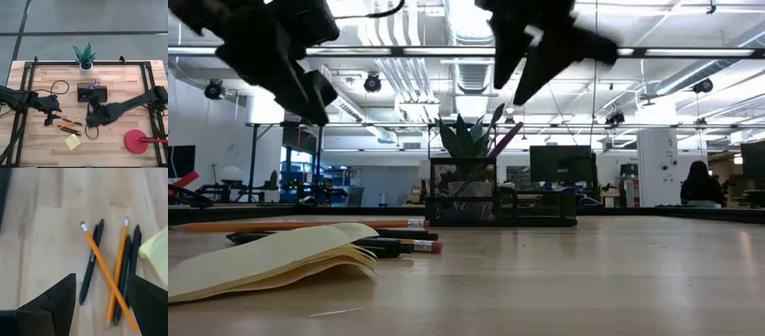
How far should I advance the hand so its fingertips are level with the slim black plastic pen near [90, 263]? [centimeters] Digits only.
12.2
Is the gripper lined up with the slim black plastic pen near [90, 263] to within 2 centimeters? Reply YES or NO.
NO
